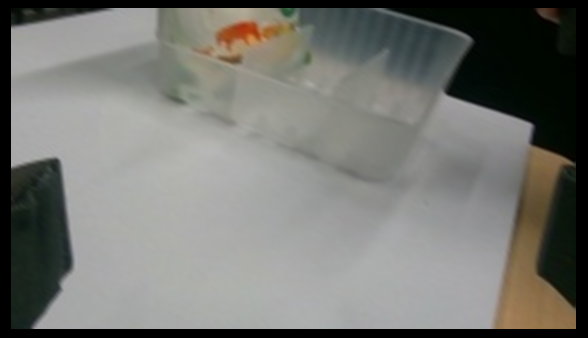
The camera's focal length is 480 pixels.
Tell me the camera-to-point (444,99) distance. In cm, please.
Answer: 52.9 centimeters
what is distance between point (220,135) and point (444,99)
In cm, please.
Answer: 27.4 centimeters
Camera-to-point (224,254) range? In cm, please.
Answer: 25.8 centimeters
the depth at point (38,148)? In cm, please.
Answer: 30.5 centimeters
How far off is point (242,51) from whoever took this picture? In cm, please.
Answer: 40.0 centimeters
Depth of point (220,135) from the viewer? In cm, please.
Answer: 36.9 centimeters
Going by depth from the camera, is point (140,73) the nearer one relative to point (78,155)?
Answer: No
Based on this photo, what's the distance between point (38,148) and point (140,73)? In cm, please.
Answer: 15.7 centimeters
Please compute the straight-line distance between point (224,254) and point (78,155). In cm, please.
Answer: 12.9 centimeters
